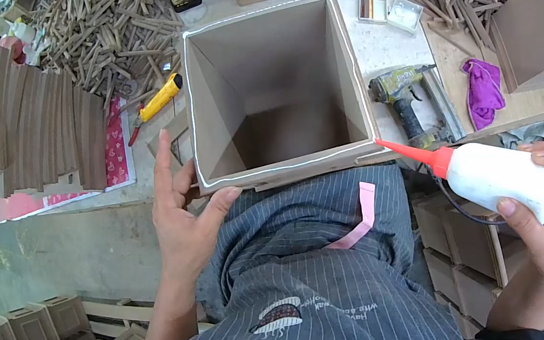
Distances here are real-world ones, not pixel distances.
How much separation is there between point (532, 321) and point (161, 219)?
1.458 ft

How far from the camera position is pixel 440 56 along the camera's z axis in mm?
540

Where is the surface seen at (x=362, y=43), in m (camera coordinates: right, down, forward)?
(0.191, -0.274, 0.576)

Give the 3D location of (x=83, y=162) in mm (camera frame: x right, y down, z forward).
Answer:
(-425, -1, 563)

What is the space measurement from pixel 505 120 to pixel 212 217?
62.1 cm

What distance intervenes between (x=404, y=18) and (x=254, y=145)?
0.440 metres

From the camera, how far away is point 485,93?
1.593 feet

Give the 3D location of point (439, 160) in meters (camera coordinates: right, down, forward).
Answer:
(0.147, -0.005, 0.231)

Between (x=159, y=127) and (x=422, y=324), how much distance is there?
2.025 ft

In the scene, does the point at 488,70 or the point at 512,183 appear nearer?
the point at 512,183

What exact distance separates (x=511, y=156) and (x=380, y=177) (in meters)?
0.360

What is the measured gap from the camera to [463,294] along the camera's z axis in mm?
731

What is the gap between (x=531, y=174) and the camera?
161 mm

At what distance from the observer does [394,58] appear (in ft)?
1.852

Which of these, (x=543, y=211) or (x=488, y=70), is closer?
(x=543, y=211)

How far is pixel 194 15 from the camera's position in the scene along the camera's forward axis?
640mm

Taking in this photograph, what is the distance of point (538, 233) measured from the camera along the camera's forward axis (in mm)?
158

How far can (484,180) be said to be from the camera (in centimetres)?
19.3

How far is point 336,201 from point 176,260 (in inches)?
13.04

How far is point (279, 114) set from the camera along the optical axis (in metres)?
0.600
